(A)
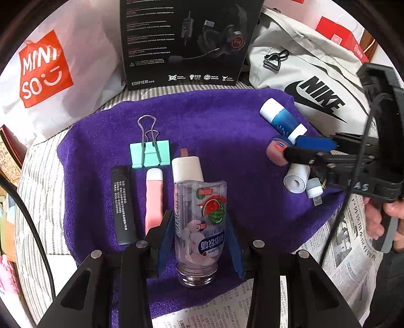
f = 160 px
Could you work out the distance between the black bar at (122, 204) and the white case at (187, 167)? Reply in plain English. Around 6.9cm, point to point.
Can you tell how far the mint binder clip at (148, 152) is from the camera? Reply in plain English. It's roughly 15.3cm from the lens.
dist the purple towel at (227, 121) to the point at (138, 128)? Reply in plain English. Roughly 12.1cm.
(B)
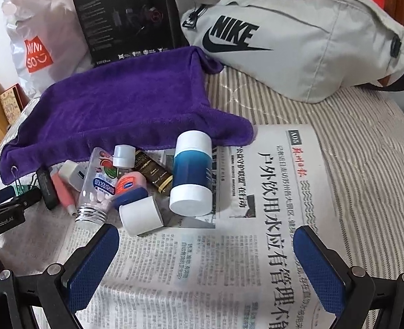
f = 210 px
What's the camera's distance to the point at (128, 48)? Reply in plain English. Depth: 39.0cm.
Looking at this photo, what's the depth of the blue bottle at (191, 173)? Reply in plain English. 17.1cm, roughly.
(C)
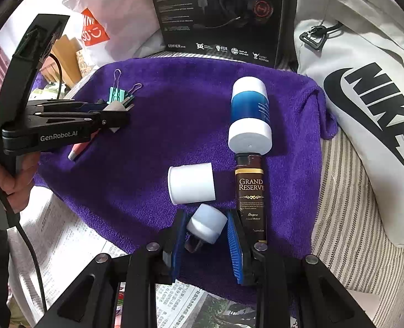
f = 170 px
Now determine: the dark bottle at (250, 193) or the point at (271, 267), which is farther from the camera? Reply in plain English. The dark bottle at (250, 193) is further.
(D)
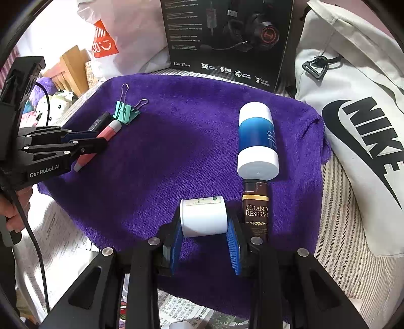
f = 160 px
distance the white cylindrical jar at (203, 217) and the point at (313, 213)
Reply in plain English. That's roughly 8.3cm.
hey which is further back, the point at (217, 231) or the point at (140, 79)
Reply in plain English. The point at (140, 79), I'd say.
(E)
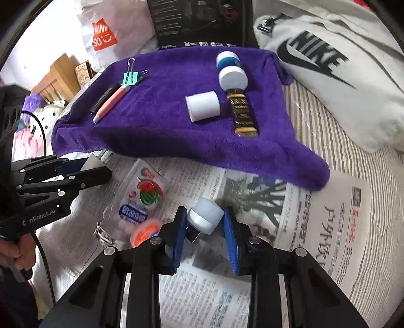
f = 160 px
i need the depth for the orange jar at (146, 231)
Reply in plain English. Maybe 10.8cm.
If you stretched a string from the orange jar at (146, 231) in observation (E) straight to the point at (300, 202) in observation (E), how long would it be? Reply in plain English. Looks like 13.4cm.
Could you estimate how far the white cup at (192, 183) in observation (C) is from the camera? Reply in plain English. I'd say 11.3cm.
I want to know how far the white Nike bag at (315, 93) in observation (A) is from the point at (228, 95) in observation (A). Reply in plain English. Around 17.5cm.
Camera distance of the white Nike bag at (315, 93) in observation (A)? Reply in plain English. It's about 19.5cm away.
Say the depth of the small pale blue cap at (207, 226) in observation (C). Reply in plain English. About 10.3cm.
